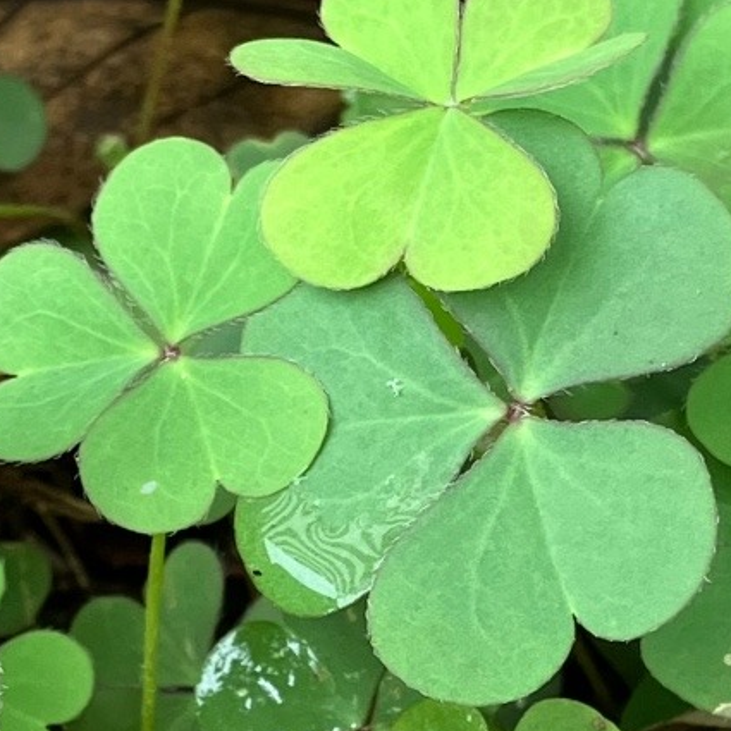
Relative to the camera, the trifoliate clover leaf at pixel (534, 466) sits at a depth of 12.7 cm.
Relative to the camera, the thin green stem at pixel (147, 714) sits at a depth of 14.6 cm.
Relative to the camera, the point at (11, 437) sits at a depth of 13.7 cm.
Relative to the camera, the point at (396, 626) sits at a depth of 12.6 cm.
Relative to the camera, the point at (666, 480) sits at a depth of 12.4 cm.
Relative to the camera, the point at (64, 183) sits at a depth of 19.1 cm.
